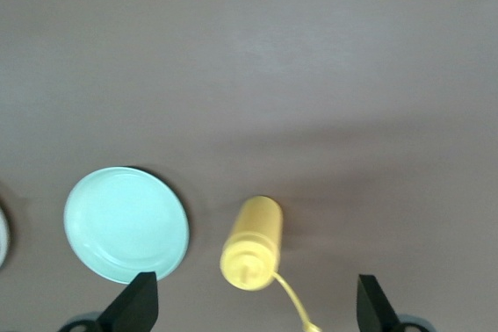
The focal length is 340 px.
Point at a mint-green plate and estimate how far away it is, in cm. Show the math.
Location: (126, 220)
Opposite edges: (66, 232), (186, 216)
Size in pixels = sqrt((186 - 66)^2 + (232 - 216)^2) = 121 px
Actual size: about 19.8 cm
Distance = focal length * actual size / size in pixels = 340 * 19.8 / 121 = 55.6 cm
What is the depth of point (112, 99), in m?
0.516
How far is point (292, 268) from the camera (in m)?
0.559
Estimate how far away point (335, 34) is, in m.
0.477
